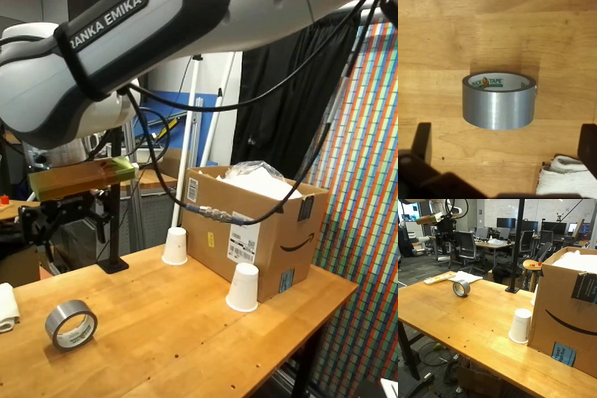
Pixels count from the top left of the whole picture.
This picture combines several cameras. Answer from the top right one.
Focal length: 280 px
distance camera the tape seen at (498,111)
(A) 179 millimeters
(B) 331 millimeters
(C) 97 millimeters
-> B
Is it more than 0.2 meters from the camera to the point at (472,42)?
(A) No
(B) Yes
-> B
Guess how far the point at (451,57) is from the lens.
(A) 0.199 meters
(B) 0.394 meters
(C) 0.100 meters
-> B
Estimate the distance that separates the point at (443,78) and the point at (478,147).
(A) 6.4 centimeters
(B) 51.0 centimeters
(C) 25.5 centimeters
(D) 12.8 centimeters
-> D
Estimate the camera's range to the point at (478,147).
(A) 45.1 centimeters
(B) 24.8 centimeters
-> A
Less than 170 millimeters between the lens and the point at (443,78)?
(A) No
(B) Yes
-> A
